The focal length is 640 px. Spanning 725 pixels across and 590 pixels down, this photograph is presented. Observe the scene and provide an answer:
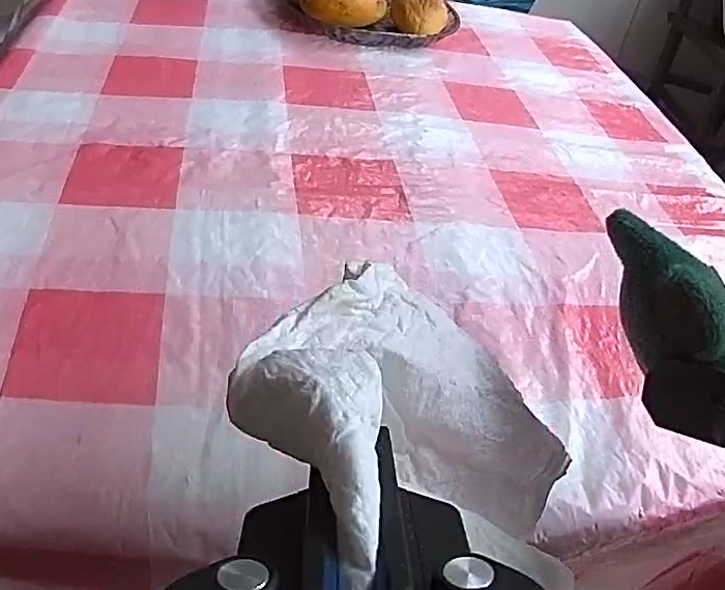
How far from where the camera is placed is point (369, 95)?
0.389 m

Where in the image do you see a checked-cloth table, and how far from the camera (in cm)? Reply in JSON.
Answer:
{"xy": [176, 174], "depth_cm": 29.5}

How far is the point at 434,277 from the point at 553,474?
14.2 cm

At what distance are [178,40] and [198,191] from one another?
0.575 ft

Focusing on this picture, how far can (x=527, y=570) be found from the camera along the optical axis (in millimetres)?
123

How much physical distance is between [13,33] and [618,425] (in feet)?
1.504

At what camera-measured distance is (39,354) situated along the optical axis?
206 millimetres

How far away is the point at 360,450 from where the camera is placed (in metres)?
0.094

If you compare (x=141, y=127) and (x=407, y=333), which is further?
(x=141, y=127)

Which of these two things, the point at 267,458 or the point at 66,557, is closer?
the point at 66,557

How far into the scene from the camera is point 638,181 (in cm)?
37.7

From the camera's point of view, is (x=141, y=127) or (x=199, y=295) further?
(x=141, y=127)

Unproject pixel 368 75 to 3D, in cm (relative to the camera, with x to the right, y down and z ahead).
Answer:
(0.4, -14.6, 41.0)

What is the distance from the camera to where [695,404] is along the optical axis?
13.7 cm

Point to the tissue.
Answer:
(394, 382)

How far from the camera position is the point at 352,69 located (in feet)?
1.357

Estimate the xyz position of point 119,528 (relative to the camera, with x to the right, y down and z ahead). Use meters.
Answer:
(-0.070, 0.068, 0.168)

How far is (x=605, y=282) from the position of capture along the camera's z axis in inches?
11.63

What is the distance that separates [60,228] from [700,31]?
1485 mm
